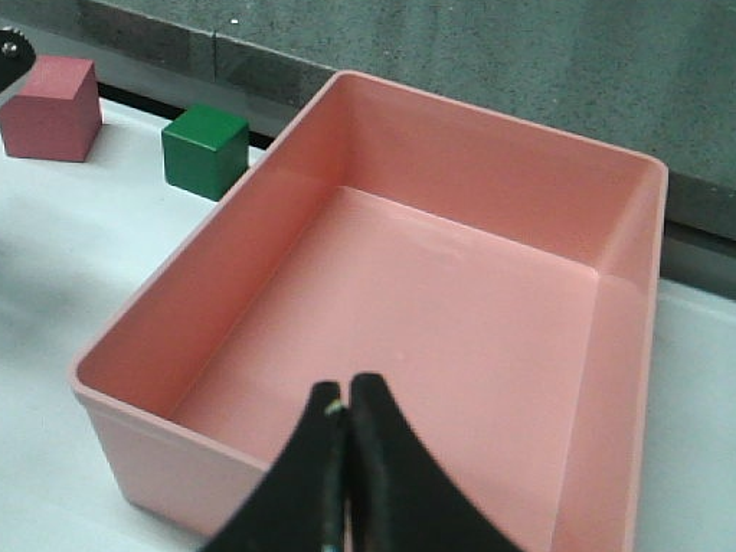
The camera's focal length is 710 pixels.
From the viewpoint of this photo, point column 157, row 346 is 14 in away.
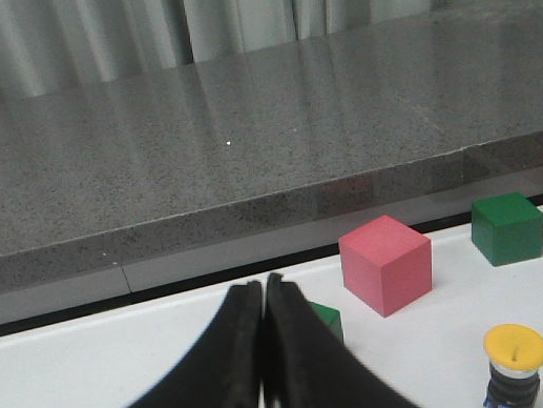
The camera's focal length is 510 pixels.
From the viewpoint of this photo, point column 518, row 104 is 24 in away.
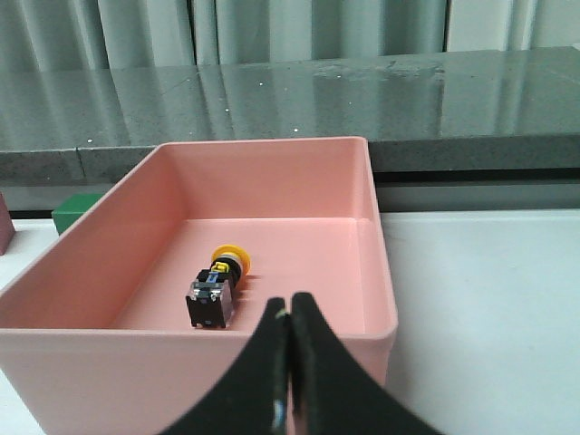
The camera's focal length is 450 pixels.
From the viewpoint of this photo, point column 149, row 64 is 46 in away.
